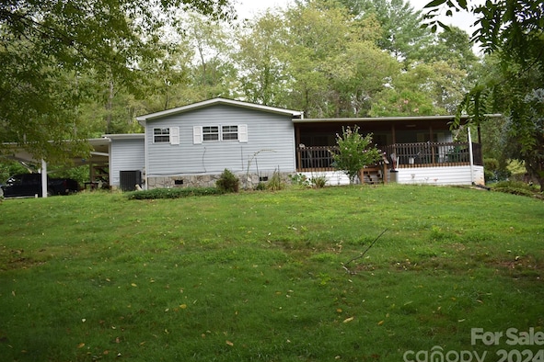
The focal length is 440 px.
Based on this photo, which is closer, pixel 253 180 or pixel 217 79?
pixel 253 180

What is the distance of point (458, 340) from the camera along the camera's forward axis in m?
4.10

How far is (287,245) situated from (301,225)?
1758 millimetres

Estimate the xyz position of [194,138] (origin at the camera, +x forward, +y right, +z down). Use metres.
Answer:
(19.99, -3.51, -1.94)

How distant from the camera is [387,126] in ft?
72.5

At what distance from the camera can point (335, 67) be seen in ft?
101

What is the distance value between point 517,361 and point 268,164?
16.7m

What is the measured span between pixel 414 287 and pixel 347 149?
10.3m

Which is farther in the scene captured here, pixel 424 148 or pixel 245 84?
pixel 245 84

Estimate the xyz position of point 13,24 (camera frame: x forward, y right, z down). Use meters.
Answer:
(8.08, -4.73, -2.87)

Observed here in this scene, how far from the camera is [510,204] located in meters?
12.4

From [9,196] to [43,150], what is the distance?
13.8m

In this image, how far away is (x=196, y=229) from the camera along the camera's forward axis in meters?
9.64

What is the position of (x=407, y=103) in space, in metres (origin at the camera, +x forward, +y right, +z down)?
(27.96, 8.57, -4.93)

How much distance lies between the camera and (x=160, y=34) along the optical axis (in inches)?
438

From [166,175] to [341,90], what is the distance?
17.5 meters

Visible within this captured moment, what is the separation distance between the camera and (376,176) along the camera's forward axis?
799 inches

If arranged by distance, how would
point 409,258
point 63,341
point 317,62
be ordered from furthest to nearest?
point 317,62
point 409,258
point 63,341

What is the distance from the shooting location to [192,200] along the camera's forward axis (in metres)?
14.4

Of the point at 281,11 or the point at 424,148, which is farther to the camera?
the point at 281,11

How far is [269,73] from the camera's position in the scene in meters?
31.3

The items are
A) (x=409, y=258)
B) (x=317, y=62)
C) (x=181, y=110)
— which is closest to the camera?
(x=409, y=258)

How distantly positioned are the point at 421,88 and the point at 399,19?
11105mm
